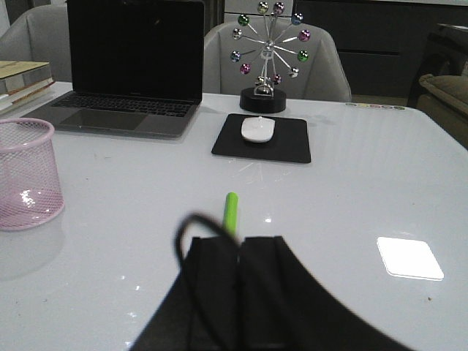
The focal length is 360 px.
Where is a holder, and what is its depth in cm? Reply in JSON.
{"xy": [27, 173], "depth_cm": 37.7}
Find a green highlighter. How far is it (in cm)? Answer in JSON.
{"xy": [232, 212], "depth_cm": 42.5}
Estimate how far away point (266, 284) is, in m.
0.094
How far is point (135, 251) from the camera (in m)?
0.377
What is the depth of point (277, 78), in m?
0.808
